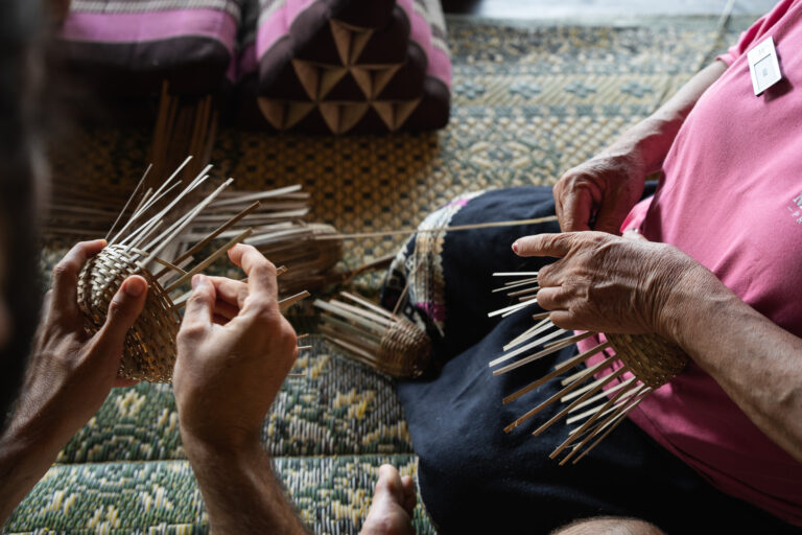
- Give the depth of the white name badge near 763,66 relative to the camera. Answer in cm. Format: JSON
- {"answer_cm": 74.0}
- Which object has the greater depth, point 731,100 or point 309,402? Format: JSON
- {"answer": "point 309,402"}
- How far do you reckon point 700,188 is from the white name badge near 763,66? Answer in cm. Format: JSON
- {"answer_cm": 11.4}
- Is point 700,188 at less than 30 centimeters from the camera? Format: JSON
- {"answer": false}
